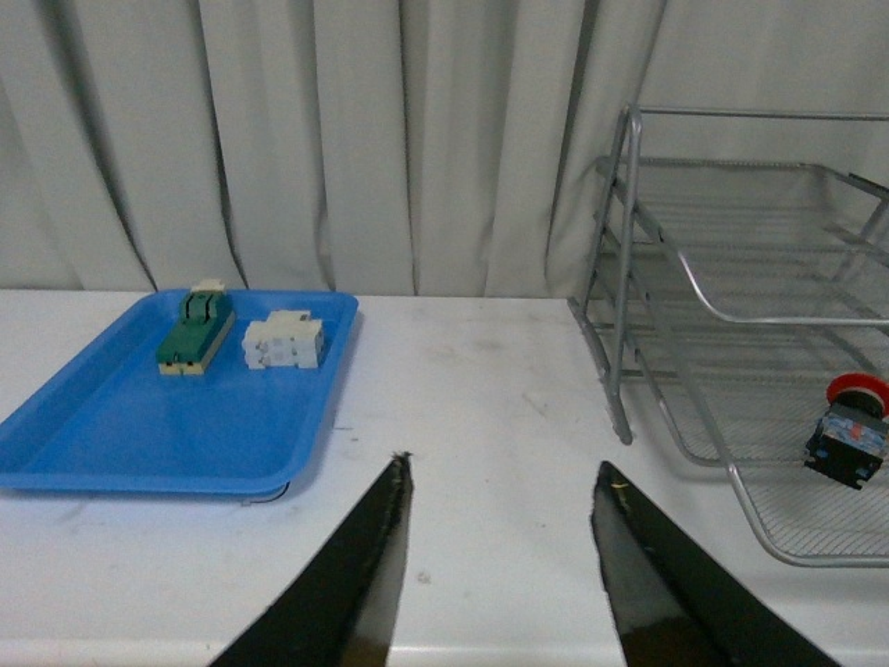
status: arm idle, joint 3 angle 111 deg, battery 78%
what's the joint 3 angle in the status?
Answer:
111 deg
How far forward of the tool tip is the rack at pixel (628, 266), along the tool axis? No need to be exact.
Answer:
38 cm
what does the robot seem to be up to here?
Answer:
probably sorting or moving small electrical parts
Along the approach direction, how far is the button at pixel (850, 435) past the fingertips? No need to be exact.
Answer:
19 cm
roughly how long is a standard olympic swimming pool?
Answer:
50 metres
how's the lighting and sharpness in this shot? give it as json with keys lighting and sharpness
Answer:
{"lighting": "dim and even", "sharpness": "a bit soft"}
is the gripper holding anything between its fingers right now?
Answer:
no, it's empty
